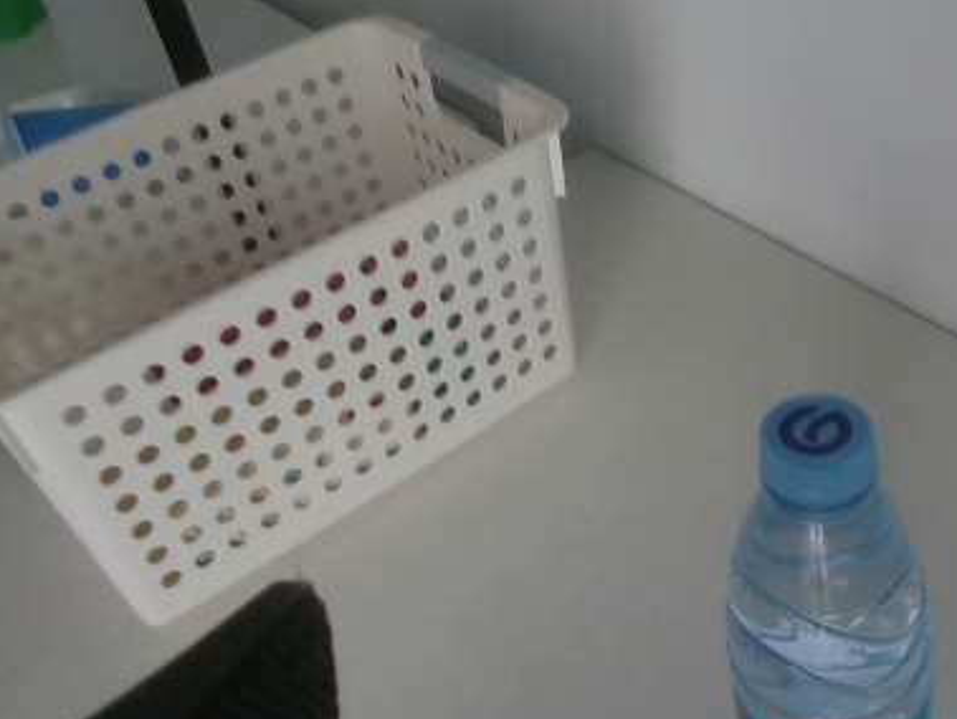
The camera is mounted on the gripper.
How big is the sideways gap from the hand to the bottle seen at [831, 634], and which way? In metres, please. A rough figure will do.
0.05 metres to the right

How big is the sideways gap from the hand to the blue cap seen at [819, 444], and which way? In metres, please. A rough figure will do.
0.04 metres to the right

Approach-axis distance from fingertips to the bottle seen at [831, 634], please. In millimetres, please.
178 millimetres

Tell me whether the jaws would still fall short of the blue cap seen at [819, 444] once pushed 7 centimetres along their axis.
Yes

